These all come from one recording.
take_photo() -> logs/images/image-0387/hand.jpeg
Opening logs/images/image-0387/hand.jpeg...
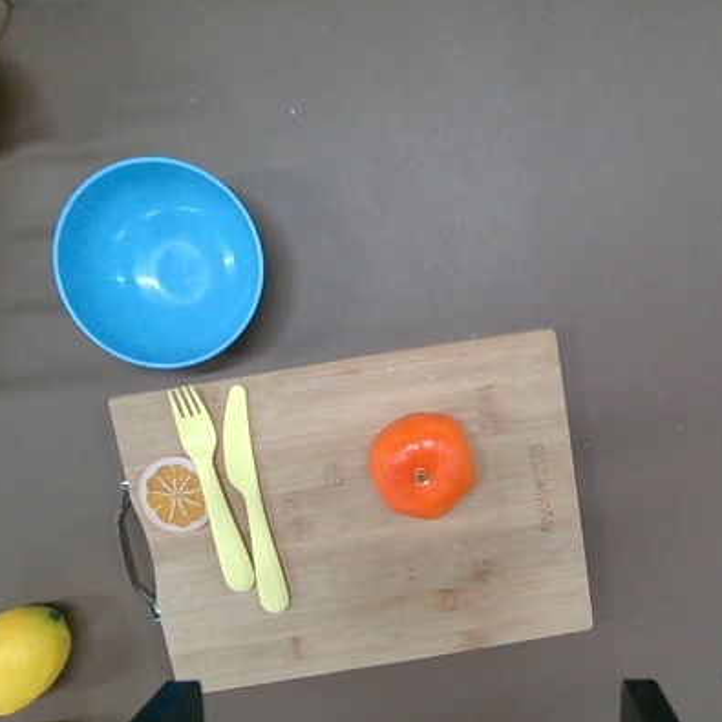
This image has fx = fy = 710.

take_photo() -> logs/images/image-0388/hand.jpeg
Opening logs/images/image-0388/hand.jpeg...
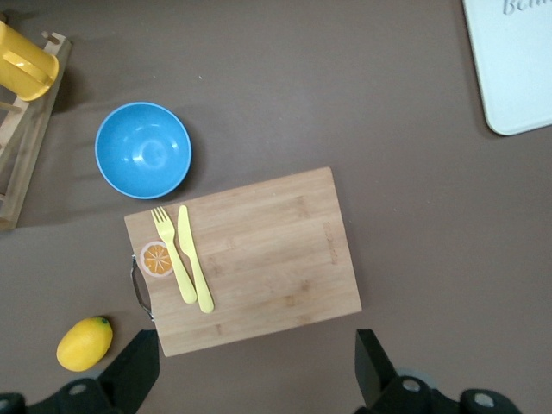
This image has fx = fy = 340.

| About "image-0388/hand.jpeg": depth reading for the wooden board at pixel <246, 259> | 52 cm |
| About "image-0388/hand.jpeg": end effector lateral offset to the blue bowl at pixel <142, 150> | 20 cm to the left |
